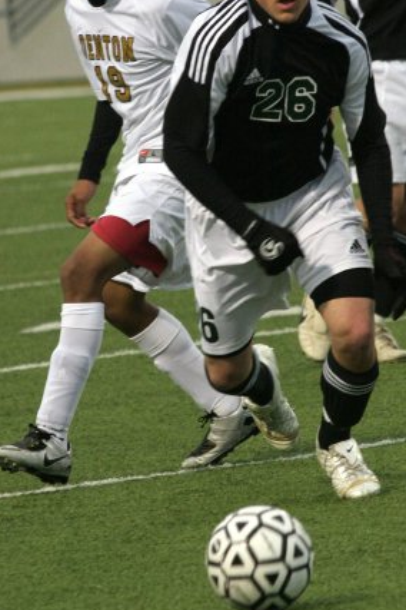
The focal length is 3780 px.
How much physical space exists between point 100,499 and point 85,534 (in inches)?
36.4

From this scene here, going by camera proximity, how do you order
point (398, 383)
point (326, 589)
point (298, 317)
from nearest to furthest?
point (326, 589)
point (398, 383)
point (298, 317)

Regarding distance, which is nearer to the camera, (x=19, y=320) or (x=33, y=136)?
(x=19, y=320)

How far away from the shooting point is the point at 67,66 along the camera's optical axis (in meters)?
58.3

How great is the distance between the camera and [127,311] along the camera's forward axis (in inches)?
538

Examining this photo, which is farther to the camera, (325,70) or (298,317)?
(298,317)

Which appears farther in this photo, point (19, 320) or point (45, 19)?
point (45, 19)

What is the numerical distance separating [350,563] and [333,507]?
135 cm

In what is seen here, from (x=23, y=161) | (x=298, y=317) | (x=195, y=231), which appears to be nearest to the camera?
(x=195, y=231)

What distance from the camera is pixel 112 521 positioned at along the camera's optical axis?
1210cm

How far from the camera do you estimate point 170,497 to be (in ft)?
41.5

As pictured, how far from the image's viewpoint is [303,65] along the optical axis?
11.8 meters

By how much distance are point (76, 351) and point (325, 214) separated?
4.10 ft

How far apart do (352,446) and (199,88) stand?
1417 mm

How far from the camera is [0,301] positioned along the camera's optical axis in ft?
71.4

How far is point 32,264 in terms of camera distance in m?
24.4

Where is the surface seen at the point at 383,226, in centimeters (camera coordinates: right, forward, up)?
(57, 1181, 24)

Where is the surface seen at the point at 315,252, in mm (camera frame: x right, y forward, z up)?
(356, 11980, 165)

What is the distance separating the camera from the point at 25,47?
191 feet

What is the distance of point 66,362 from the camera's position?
12.9 m

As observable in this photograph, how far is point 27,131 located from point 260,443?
28.3m

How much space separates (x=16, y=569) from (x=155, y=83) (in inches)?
124

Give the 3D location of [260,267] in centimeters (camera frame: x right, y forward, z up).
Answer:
(18, 1177, 12)
